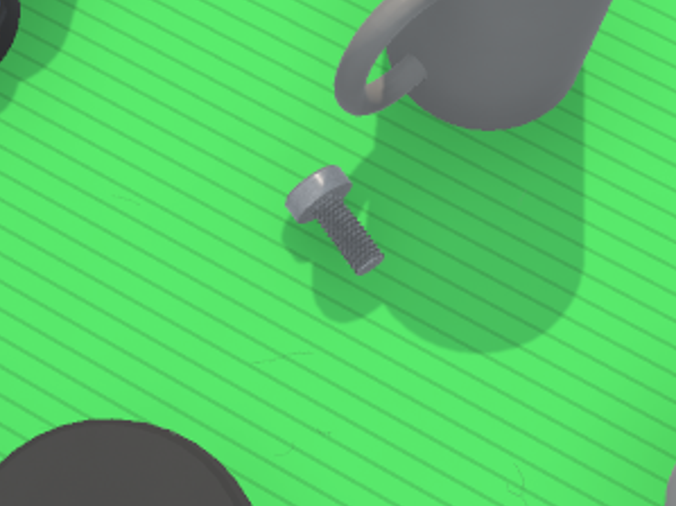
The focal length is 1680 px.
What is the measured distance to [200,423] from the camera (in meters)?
0.561

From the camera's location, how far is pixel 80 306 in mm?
571

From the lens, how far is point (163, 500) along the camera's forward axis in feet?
1.370

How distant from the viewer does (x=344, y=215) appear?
568 millimetres

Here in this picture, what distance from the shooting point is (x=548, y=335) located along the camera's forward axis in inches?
22.65

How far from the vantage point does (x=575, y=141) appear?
0.596 meters

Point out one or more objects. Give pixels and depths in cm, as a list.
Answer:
- bolt [333, 215]: 56.8 cm
